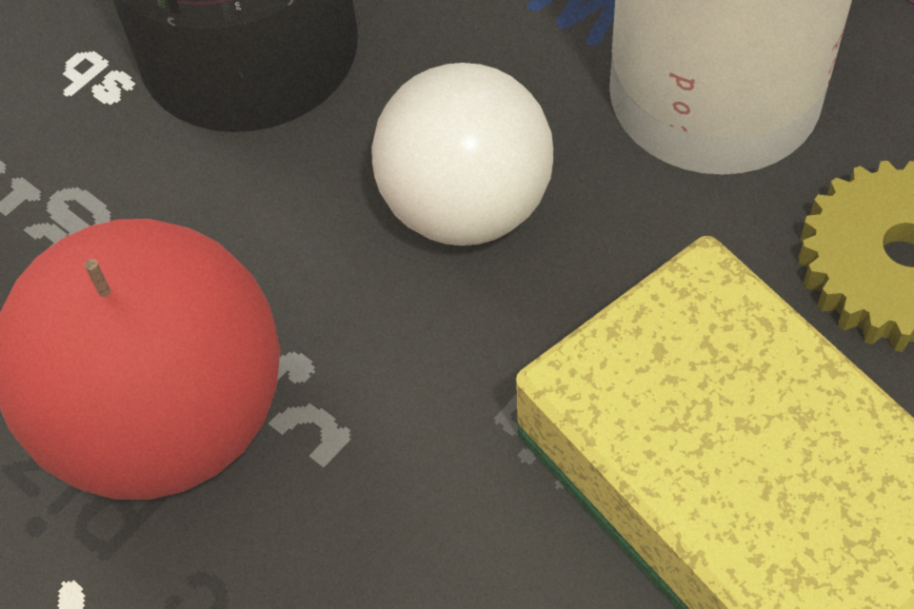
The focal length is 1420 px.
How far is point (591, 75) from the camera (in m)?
0.375
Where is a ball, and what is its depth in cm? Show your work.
Location: (462, 153)
Opposite edges: (462, 63), (462, 245)
Apparent span = 245 - 63 = 182 px
Physical span ≈ 4.2 cm
Depth = focal length * physical span / apparent span = 1420 * 4.2 / 182 = 32.8 cm
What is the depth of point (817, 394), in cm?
29.3
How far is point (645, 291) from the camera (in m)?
0.307
